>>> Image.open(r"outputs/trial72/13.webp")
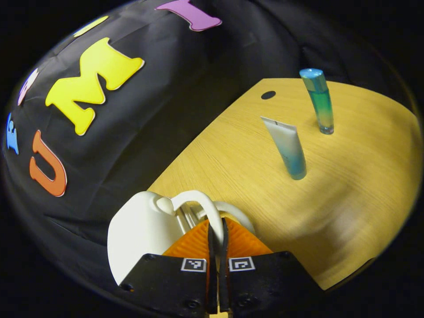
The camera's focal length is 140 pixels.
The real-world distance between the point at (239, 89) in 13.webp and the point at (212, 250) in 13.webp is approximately 21.7 inches.
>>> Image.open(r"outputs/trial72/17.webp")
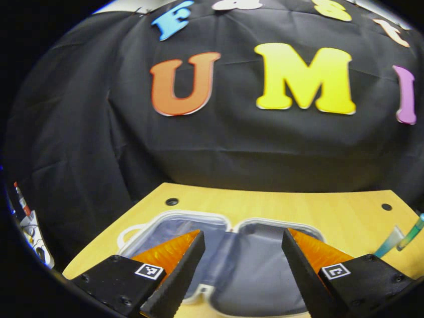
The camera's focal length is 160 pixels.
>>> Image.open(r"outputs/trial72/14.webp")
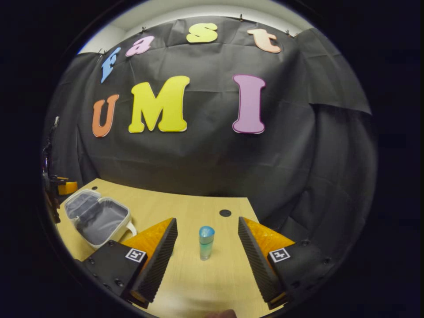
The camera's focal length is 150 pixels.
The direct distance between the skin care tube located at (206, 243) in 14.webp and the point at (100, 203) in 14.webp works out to 20.3 inches.
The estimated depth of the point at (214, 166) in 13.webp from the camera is 13.5 inches.
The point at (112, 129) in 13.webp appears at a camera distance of 14.4 inches.
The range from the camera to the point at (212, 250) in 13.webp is 3.1 inches.
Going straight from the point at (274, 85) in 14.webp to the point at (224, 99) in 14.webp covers 11.9 inches.
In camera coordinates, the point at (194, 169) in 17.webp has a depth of 24.9 inches.
